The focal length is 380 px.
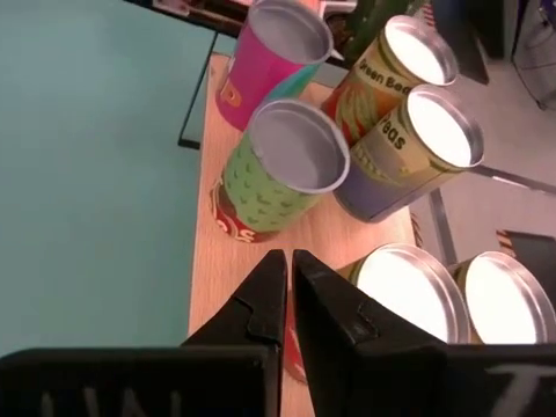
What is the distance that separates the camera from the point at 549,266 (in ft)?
6.711

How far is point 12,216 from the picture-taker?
13.50 inches

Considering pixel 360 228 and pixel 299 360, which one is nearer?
pixel 299 360

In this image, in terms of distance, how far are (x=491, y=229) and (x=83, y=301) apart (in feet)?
6.823

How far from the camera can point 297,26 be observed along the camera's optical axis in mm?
273

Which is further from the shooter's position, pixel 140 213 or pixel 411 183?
pixel 140 213

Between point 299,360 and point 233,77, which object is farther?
point 233,77

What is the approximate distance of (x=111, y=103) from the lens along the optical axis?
43.7 centimetres

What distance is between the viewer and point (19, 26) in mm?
427

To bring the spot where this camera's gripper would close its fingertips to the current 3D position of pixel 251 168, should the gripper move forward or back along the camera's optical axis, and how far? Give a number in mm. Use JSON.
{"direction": "forward", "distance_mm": 100}

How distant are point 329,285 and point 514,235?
91.20 inches

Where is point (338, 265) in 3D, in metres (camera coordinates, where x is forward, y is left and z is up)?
(0.297, -0.047, -0.044)

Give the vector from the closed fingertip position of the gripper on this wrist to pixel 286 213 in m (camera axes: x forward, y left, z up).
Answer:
(0.121, 0.000, 0.015)

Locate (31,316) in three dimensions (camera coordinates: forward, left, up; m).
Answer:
(0.317, 0.215, -0.095)

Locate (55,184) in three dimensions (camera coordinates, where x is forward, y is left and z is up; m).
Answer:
(0.371, 0.227, 0.024)

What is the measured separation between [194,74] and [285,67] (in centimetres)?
29.7

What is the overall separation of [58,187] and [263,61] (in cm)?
25.7

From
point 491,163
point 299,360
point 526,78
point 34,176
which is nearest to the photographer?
point 299,360

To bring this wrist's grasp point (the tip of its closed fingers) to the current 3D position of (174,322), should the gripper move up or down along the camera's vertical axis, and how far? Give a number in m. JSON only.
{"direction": "down", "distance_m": 0.094}

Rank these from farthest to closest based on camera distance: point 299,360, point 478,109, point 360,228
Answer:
point 478,109 > point 360,228 > point 299,360

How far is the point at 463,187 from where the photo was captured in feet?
6.721

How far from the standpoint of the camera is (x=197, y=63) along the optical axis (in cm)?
51.8

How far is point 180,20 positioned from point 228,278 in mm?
433

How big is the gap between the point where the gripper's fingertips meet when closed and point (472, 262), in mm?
150

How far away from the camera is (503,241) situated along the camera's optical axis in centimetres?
197.9

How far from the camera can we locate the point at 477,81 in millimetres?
2670

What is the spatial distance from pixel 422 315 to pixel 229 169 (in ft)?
0.442
